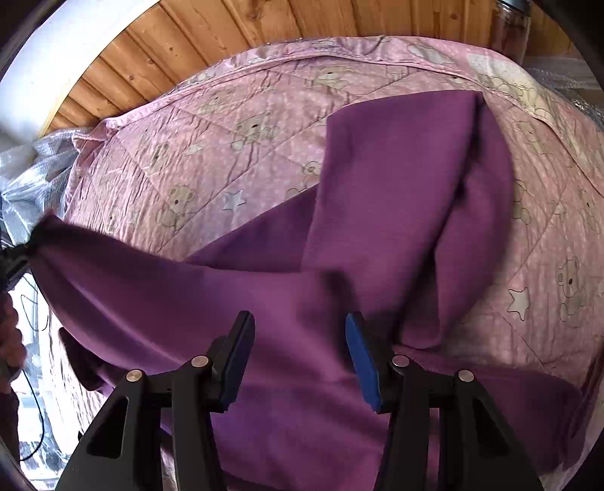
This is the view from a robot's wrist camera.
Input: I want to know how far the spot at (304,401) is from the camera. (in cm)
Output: about 14.6 cm
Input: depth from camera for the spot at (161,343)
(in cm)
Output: about 15.2 cm
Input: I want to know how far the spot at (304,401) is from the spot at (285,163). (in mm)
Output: about 209 mm
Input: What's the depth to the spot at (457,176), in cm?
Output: about 13.5 cm
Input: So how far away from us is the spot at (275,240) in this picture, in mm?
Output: about 181 mm
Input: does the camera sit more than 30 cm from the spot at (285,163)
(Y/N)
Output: N
